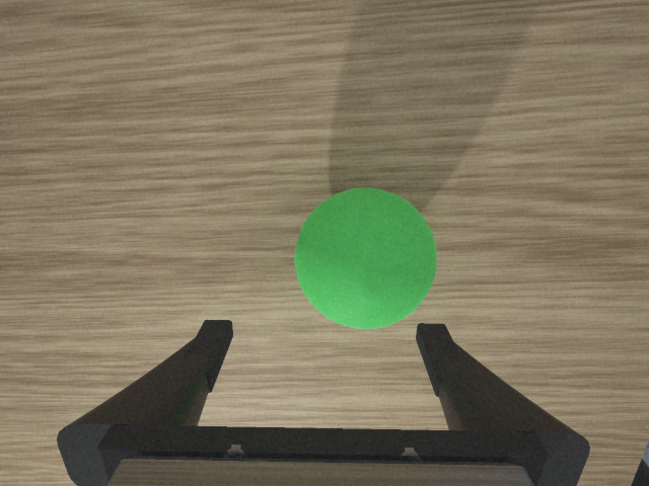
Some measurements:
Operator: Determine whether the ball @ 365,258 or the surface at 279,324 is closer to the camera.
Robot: the ball @ 365,258
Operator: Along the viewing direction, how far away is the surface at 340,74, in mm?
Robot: 178 millimetres
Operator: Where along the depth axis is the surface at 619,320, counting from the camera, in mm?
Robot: 222 millimetres
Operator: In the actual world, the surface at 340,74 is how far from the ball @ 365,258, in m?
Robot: 0.093 metres
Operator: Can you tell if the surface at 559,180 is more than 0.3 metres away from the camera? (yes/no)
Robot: no
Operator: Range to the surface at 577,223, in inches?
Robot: 7.9 inches
